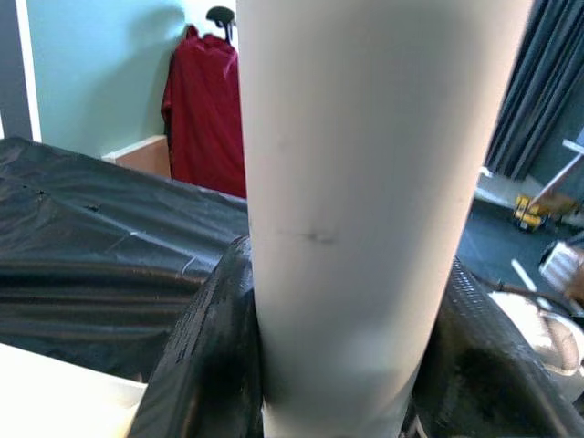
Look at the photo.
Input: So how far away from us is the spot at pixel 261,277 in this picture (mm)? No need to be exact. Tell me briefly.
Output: Close to 60 mm.
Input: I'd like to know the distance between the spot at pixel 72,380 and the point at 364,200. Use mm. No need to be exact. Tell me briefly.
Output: I get 344 mm.
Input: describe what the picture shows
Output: A smooth white cylinder fills the middle of the view between black gripper fingers, with black sheeting, a red cloth and a dark curtain in a room behind it.
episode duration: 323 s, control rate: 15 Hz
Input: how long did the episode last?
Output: 323 s
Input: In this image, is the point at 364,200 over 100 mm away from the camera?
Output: Nope
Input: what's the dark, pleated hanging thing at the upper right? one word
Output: Curtain
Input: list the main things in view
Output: white cylinder, black gripper fingers, black sheeting, red cloth, dark curtain
